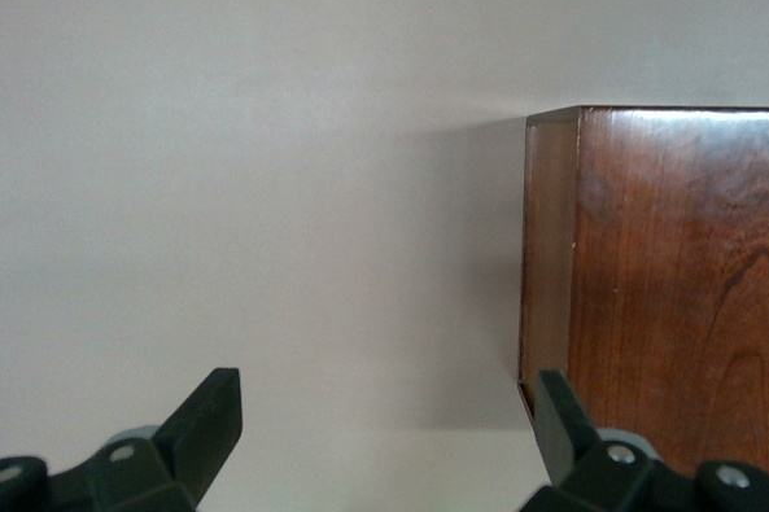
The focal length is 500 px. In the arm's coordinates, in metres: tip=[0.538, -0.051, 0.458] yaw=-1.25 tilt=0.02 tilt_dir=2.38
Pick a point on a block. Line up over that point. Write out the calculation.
Block: at (676, 249)
Where the gripper would land: (417, 220)
Offset right in the picture ≈ 0.217 m
Offset up in the picture ≈ -0.003 m
Picture right, in the arm's axes = (cos(yaw), sin(yaw)) = (cos(-1.25), sin(-1.25)) = (0.315, -0.949)
Picture up, in the arm's axes = (-sin(yaw), cos(yaw)) = (0.949, 0.315)
Move = offset right × picture right + offset up × picture up = 0.217 × (0.315, -0.949) + (-0.003) × (0.949, 0.315) = (0.066, -0.207) m
Goal = tip + move = (0.538, -0.051) + (0.066, -0.207) = (0.604, -0.258) m
Distance to move = √(0.066² + (-0.207)²) = 0.217 m
Already lined up (within 0.02 m)? 0.217 ≥ 0.02, so no
